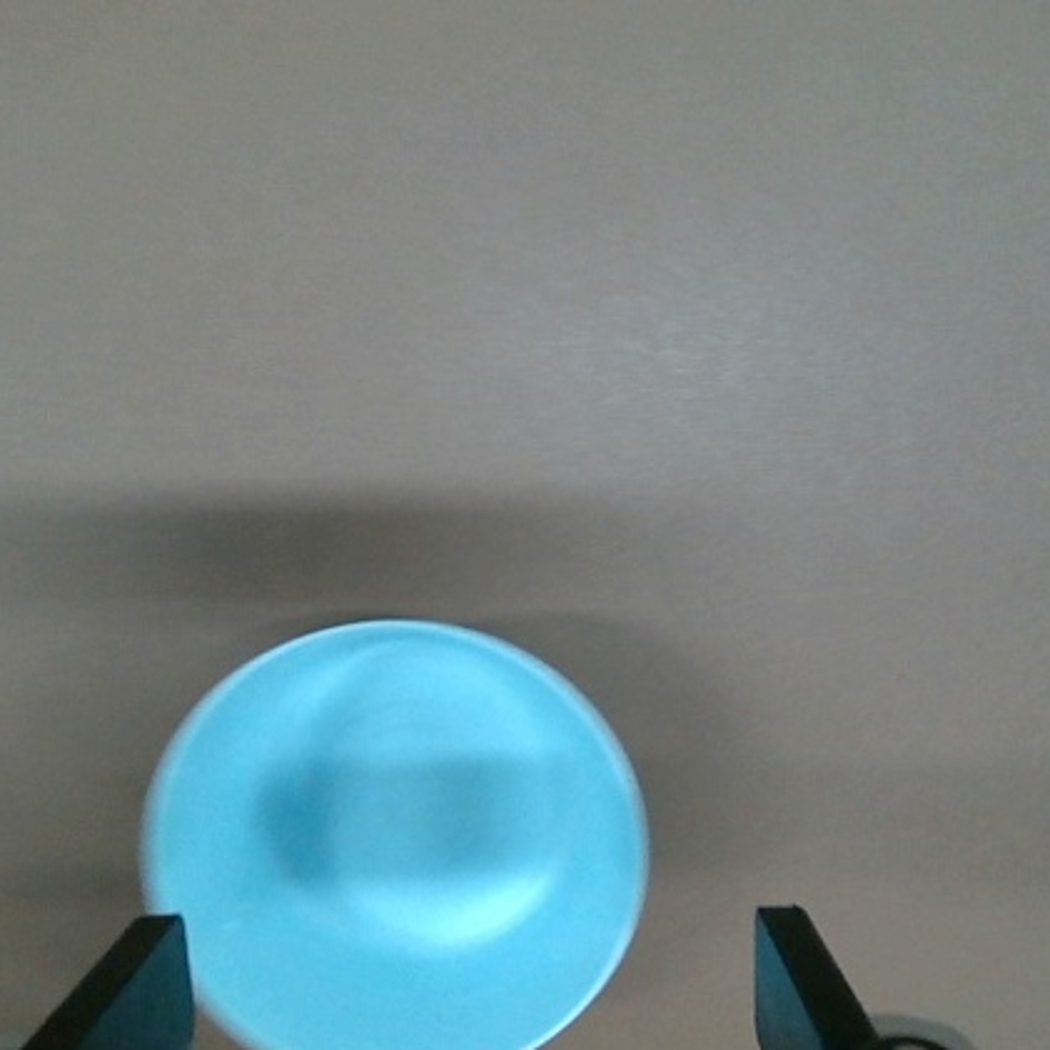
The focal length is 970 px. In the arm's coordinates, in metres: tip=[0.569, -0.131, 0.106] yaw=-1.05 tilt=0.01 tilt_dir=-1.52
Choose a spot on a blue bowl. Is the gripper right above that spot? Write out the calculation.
Blue bowl: at (397, 849)
Where the gripper would land: (493, 760)
Error right in the image ~ -0.029 m
Error up in the image ~ -0.027 m
Image right, in the arm's axes = (cos(yaw), sin(yaw)) = (cos(-1.05), sin(-1.05)) = (0.498, -0.867)
Image up, in the arm's axes = (-sin(yaw), cos(yaw)) = (0.867, 0.498)
Move = error right * image right + error up * image up = -0.029 * (0.498, -0.867) + (-0.027) * (0.867, 0.498) = (-0.038, 0.012) m
Target = tip + move = (0.569, -0.131) + (-0.038, 0.012) = (0.531, -0.119) m
Length of the move = sqrt((-0.038)**2 + 0.012**2) = 0.040 m
Lined up (within 0.02 m)? 0.040 >= 0.02, so no
